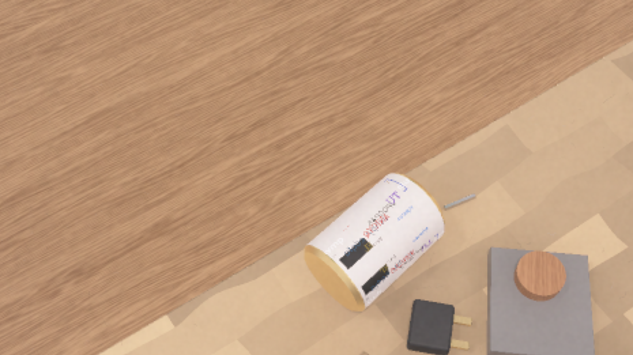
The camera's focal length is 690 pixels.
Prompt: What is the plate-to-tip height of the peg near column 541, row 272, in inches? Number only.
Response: 0.5

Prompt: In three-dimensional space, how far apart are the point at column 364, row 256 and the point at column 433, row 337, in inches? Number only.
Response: 3.7

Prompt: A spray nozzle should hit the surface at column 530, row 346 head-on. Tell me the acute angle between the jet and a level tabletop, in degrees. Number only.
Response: 90

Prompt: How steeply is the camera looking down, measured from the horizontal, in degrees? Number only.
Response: 58

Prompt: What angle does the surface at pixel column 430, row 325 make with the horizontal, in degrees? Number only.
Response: 0

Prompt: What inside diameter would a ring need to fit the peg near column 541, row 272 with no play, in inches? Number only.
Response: 1.7

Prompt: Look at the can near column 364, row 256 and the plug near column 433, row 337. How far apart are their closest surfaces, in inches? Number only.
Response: 1.0

